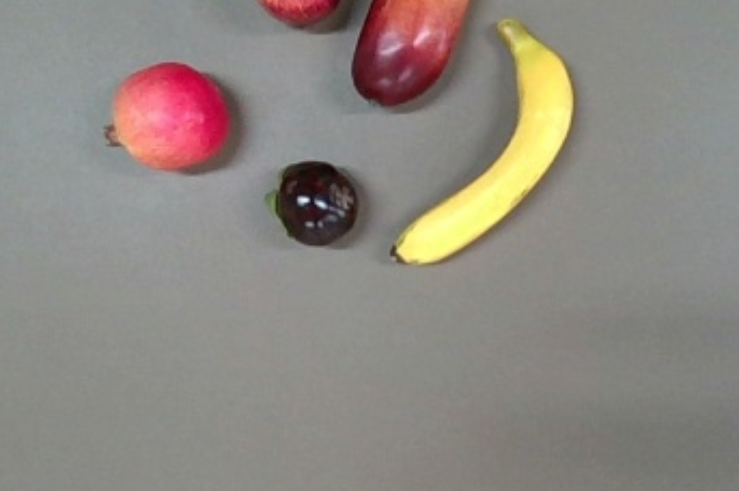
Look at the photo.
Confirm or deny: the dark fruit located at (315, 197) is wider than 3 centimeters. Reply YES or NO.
YES
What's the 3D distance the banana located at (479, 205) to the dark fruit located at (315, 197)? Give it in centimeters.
approx. 11.5 centimeters
